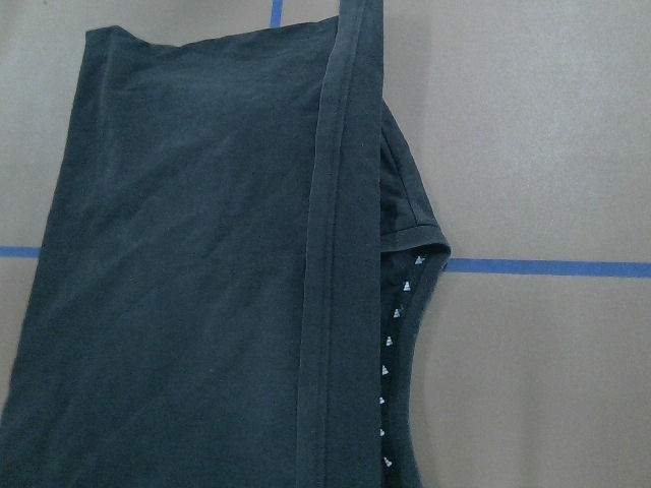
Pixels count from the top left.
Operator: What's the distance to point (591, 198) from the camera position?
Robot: roughly 32.0 centimeters
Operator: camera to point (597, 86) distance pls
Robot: roughly 34.1 centimeters
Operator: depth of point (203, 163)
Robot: roughly 40.0 centimeters
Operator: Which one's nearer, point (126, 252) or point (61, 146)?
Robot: point (126, 252)
